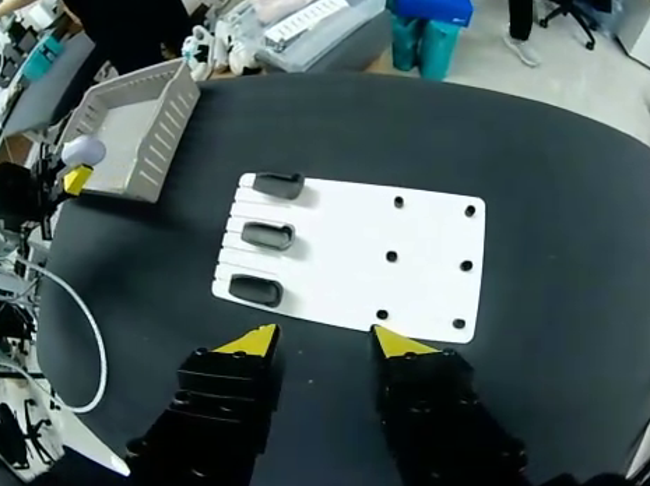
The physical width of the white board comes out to sixteen centimetres.
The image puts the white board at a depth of thirty-one centimetres.
